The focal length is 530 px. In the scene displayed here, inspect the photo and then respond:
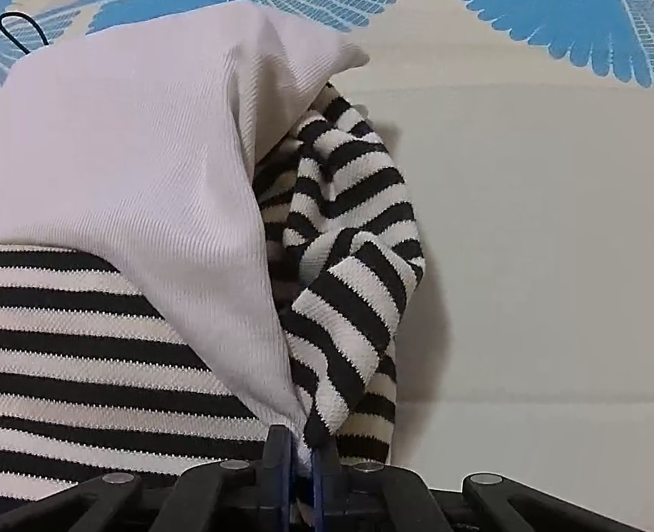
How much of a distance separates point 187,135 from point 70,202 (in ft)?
0.130

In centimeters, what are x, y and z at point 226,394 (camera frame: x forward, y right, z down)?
(12.7, -2.5, 3.1)

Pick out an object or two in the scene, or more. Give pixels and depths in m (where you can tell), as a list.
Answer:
- garment (109, 172): 0.146 m
- bedsheet (593, 265): 0.224 m
- thin black cord (22, 33)

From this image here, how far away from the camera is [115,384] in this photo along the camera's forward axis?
0.126 m

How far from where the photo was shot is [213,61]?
163 mm

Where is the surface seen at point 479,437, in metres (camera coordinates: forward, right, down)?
(0.196, 0.060, 0.066)

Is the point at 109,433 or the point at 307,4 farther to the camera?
the point at 307,4

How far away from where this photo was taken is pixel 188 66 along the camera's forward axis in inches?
6.45

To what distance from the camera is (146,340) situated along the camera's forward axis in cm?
13.1

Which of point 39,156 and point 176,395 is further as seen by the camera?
point 39,156

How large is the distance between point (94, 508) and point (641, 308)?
226 millimetres

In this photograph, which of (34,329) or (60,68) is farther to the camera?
(60,68)

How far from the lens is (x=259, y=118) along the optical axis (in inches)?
6.45

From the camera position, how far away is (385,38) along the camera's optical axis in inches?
12.56

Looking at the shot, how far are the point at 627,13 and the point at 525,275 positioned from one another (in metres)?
0.242

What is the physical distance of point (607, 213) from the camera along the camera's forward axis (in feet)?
0.773

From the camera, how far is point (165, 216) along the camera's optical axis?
135 mm

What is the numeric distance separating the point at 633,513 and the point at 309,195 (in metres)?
0.172
